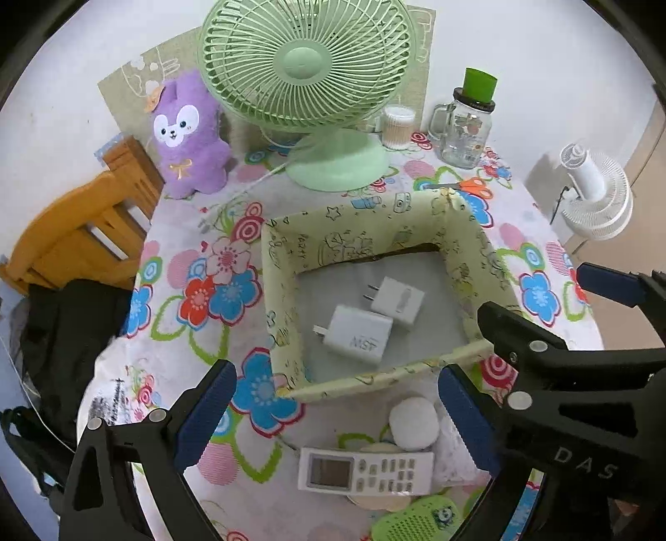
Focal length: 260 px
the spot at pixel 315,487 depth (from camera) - 7.0 in
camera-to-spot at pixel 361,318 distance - 9.3 in
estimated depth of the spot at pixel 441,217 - 9.8 in
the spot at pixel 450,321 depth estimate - 10.3 in
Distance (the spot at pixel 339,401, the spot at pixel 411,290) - 5.2 in
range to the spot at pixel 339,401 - 9.5 in
